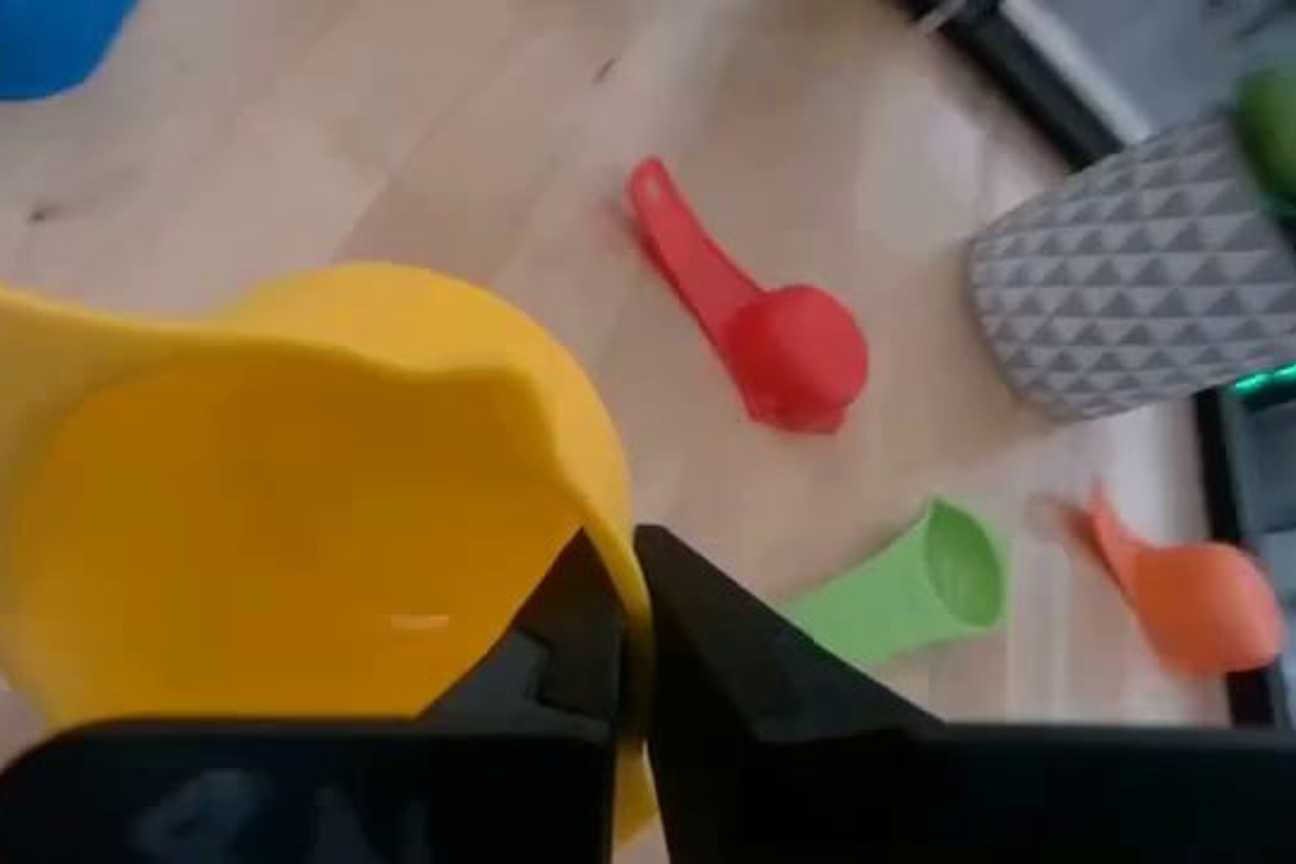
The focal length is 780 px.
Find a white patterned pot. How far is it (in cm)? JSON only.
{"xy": [1138, 279], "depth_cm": 36.8}
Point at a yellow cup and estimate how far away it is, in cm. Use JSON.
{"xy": [234, 514], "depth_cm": 11.9}
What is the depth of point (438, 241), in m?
0.263
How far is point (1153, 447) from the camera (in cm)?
50.5
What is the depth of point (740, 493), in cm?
29.8
